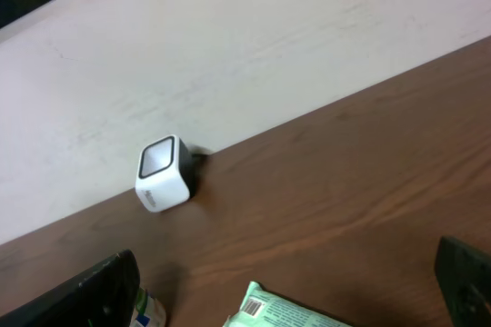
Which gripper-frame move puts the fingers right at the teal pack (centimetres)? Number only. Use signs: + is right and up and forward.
(-1.1, -14.8, +10.2)
